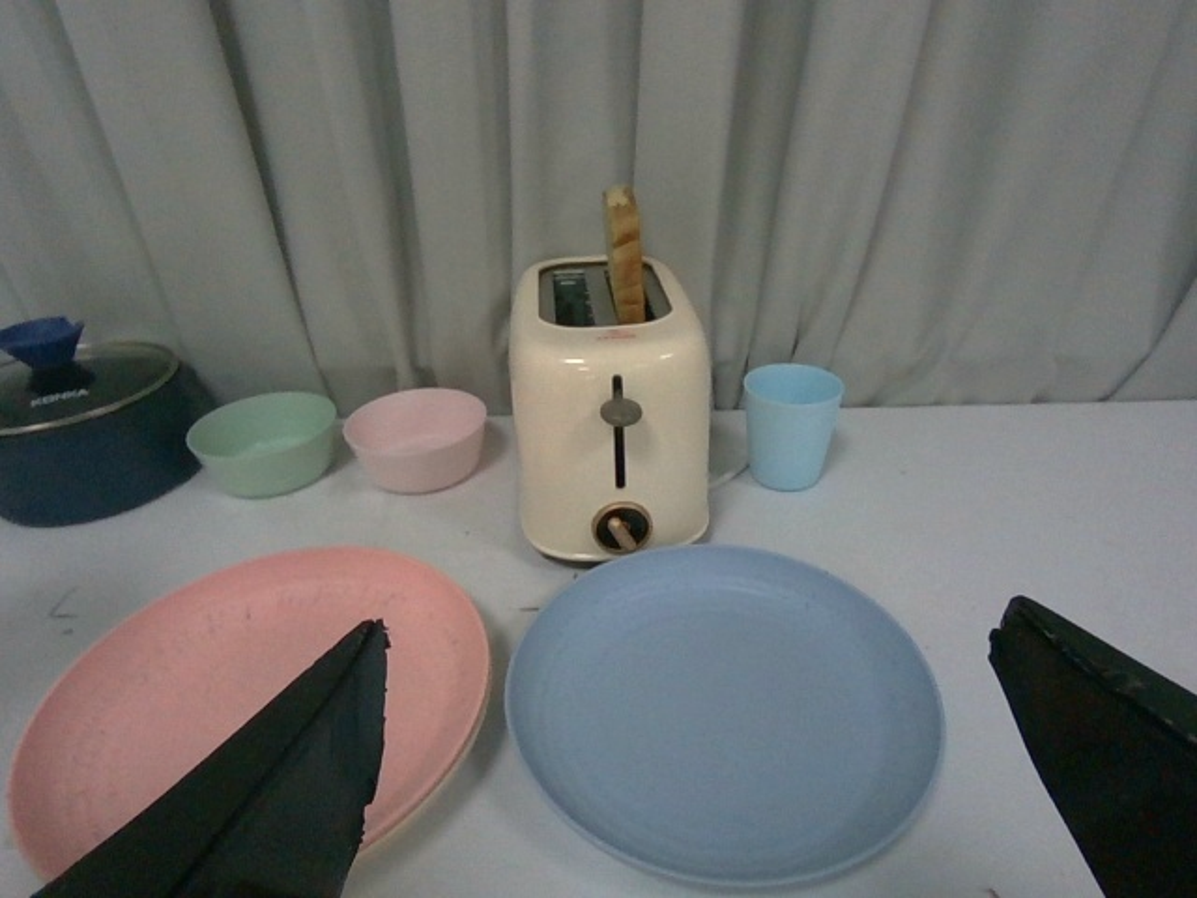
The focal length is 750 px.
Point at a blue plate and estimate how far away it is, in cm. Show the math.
Position in the image: (730, 719)
Opposite edges: (507, 716), (941, 716)
Apparent size = 941 - 507 = 434 px
Physical size: about 22.3 cm
Distance from the camera = focal length * physical size / apparent size = 750 * 22.3 / 434 = 38.5 cm
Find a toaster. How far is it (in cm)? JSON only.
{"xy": [608, 393], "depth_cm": 45.1}
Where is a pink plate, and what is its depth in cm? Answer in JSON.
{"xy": [189, 668], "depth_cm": 43.4}
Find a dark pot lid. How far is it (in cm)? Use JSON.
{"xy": [109, 375], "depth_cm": 61.0}
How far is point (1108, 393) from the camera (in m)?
0.718
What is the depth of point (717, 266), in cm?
63.0
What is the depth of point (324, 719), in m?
0.078
